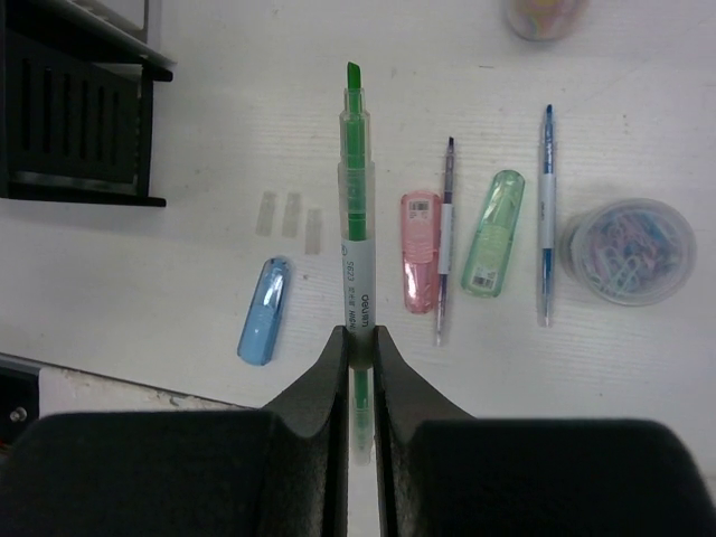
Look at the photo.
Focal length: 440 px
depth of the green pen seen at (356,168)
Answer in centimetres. 11.6 centimetres
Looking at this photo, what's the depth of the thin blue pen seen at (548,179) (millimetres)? 286 millimetres
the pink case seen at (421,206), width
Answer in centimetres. 2.4 centimetres
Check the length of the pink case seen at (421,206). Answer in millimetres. 84 millimetres
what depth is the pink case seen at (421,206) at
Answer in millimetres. 301 millimetres
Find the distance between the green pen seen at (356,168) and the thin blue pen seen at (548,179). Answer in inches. 8.3 inches
